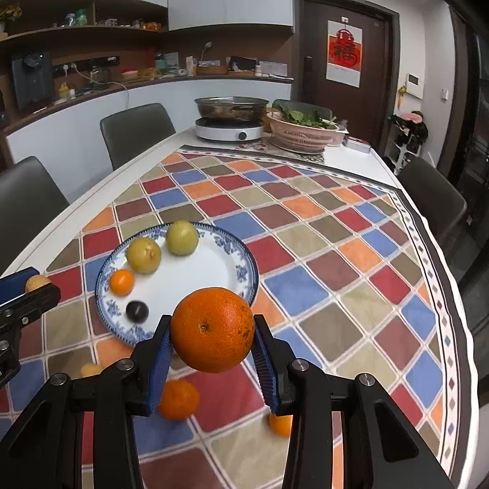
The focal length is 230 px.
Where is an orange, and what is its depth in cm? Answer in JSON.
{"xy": [211, 321], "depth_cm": 9.3}
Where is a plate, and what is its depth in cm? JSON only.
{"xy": [220, 262], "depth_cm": 32.1}
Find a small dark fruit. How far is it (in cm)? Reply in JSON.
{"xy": [136, 309], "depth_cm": 24.7}
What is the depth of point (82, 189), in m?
0.999
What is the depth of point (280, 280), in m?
0.302
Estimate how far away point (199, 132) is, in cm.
71.6
